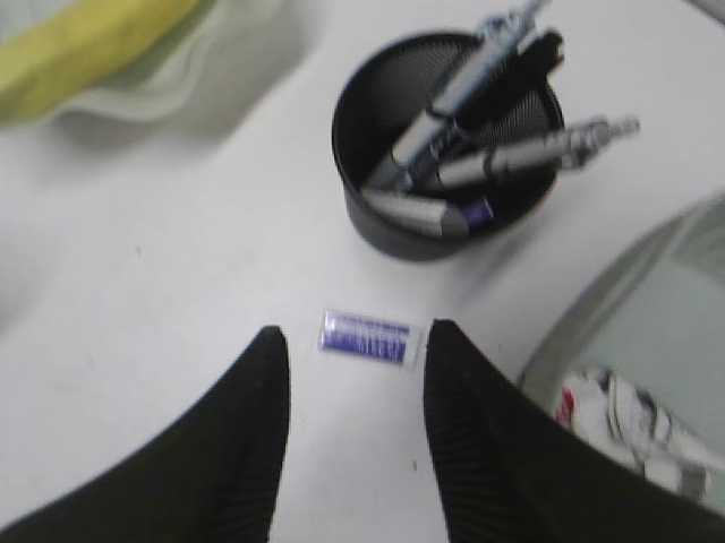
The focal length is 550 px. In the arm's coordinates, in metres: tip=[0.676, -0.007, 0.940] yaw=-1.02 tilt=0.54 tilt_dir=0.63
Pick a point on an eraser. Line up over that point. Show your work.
Eraser: pixel (369, 336)
Going straight down, the gripper lands at: (369, 337)
Error right in the image ≈ 0.000 m
Error up in the image ≈ 0.000 m
Image right, in the arm's axes = (cos(yaw), sin(yaw)) = (cos(-1.02), sin(-1.02)) = (0.523, -0.852)
Image up, in the arm's axes = (-sin(yaw), cos(yaw)) = (0.852, 0.523)
Move = error right * image right + error up * image up = 0.000 * (0.523, -0.852) + 0.000 * (0.852, 0.523) = (0.000, 0.000) m
Goal = tip + move = (0.676, -0.007) + (0.000, 0.000) = (0.676, -0.007) m
Distance to move = sqrt(0.000^2 + 0.000^2) = 0.000 m
Lined up before the move (within 0.02 m)? 0.000 < 0.02, so yes
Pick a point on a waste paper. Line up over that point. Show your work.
Waste paper: pixel (619, 424)
Going straight down, the gripper lands at: (369, 337)
Error right in the image ≈ 0.109 m
Error up in the image ≈ -0.038 m
Image right, in the arm's axes = (cos(yaw), sin(yaw)) = (cos(-1.02), sin(-1.02)) = (0.523, -0.852)
Image up, in the arm's axes = (-sin(yaw), cos(yaw)) = (0.852, 0.523)
Move = error right * image right + error up * image up = 0.109 * (0.523, -0.852) + (-0.038) * (0.852, 0.523) = (0.025, -0.113) m
Goal = tip + move = (0.676, -0.007) + (0.025, -0.113) = (0.701, -0.120) m
Distance to move = sqrt(0.025^2 + (-0.113)^2) = 0.116 m
Lined up before the move (within 0.02 m)? 0.116 >= 0.02, so no
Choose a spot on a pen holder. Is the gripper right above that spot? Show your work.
Pen holder: pixel (449, 147)
Going straight down, the gripper lands at: (369, 337)
Error right in the image ≈ 0.033 m
Error up in the image ≈ 0.076 m
Image right, in the arm's axes = (cos(yaw), sin(yaw)) = (cos(-1.02), sin(-1.02)) = (0.523, -0.852)
Image up, in the arm's axes = (-sin(yaw), cos(yaw)) = (0.852, 0.523)
Move = error right * image right + error up * image up = 0.033 * (0.523, -0.852) + 0.076 * (0.852, 0.523) = (0.082, 0.012) m
Goal = tip + move = (0.676, -0.007) + (0.082, 0.012) = (0.758, 0.005) m
Distance to move = sqrt(0.082^2 + 0.012^2) = 0.083 m
Lined up (within 0.02 m)? 0.083 >= 0.02, so no
